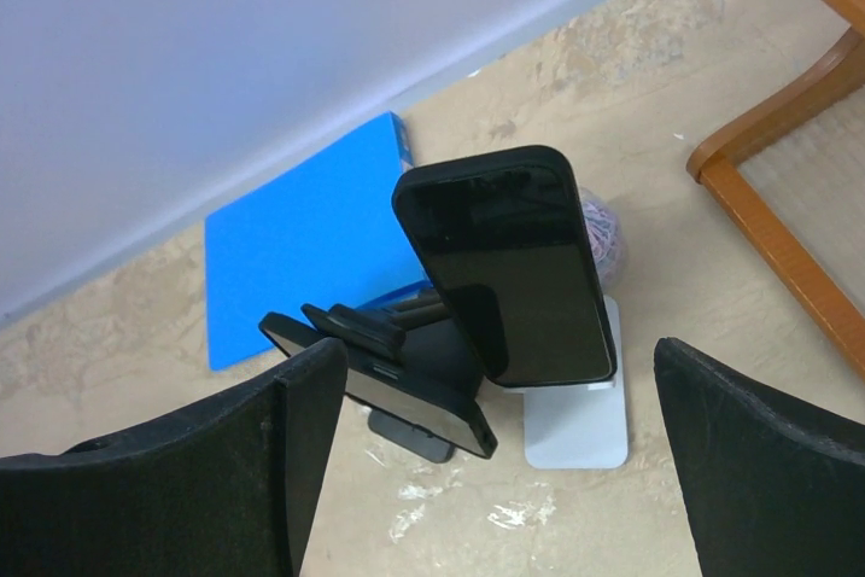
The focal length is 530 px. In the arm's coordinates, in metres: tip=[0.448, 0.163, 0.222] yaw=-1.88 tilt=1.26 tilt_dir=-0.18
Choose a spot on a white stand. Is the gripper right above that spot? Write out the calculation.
White stand: at (576, 414)
Going straight down, the gripper lands at: (618, 419)
Gap right in the image: about -0.027 m
Gap up in the image: about 0.004 m
Image right, in the arm's axes = (cos(yaw), sin(yaw)) = (cos(-1.88), sin(-1.88)) = (-0.304, -0.953)
Image up, in the arm's axes = (-sin(yaw), cos(yaw)) = (0.953, -0.304)
Move = gap right * image right + gap up * image up = -0.027 * (-0.304, -0.953) + 0.004 * (0.953, -0.304) = (0.012, 0.025) m
Goal = tip + move = (0.448, 0.163) + (0.012, 0.025) = (0.460, 0.188) m
Distance to move = sqrt(0.012^2 + 0.025^2) = 0.028 m
Lined up (within 0.02 m)? 0.028 >= 0.02, so no
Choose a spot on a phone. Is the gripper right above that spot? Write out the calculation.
Phone: at (486, 208)
Going straight down, the gripper lands at: (618, 419)
Gap right in the image: about -0.019 m
Gap up in the image: about 0.067 m
Image right, in the arm's axes = (cos(yaw), sin(yaw)) = (cos(-1.88), sin(-1.88)) = (-0.304, -0.953)
Image up, in the arm's axes = (-sin(yaw), cos(yaw)) = (0.953, -0.304)
Move = gap right * image right + gap up * image up = -0.019 * (-0.304, -0.953) + 0.067 * (0.953, -0.304) = (0.070, -0.002) m
Goal = tip + move = (0.448, 0.163) + (0.070, -0.002) = (0.518, 0.161) m
Distance to move = sqrt(0.070^2 + (-0.002)^2) = 0.070 m
Lined up (within 0.02 m)? 0.070 >= 0.02, so no
